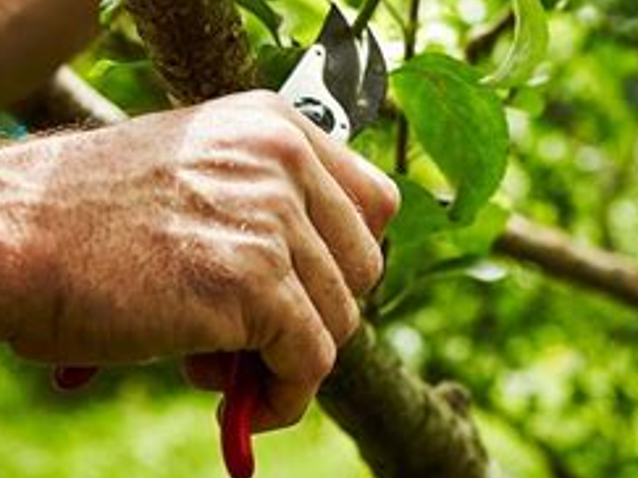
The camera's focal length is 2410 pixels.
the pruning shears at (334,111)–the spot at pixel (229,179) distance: 10.1 centimetres.
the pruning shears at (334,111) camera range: 86.6 centimetres.
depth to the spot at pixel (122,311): 74.8 centimetres.
